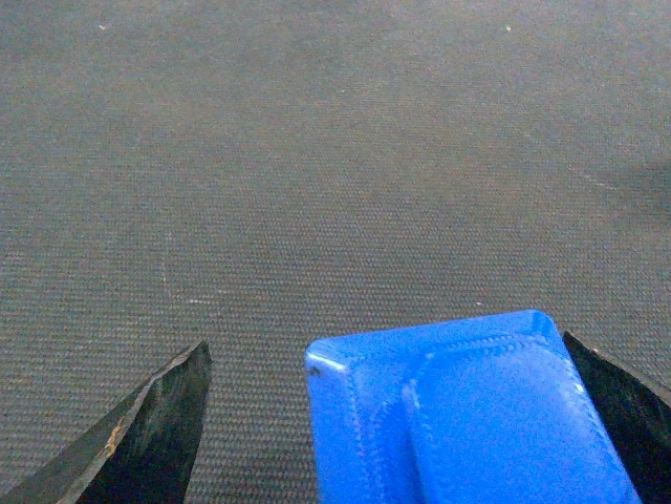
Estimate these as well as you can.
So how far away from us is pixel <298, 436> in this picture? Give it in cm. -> About 13.0 cm from the camera.
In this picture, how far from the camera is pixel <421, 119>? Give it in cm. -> Roughly 22.7 cm.
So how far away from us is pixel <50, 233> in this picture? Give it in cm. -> 17.9 cm or so.
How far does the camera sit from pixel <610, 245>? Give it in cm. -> I'd estimate 17.4 cm.
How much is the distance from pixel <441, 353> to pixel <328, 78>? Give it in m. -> Best guess: 0.223 m.
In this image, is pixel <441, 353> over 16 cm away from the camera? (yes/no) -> no
